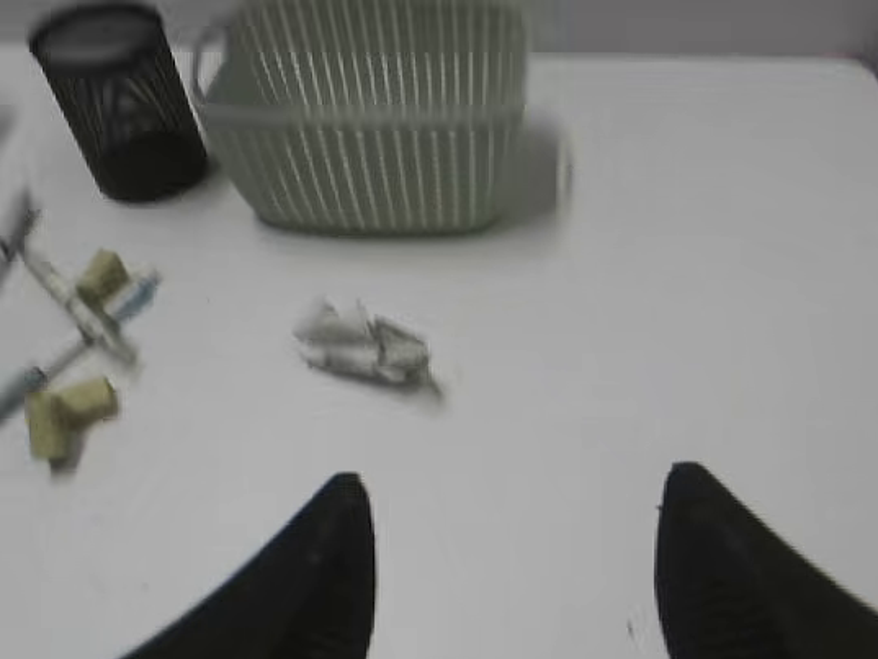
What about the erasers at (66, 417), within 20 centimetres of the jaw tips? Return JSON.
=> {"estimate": false}
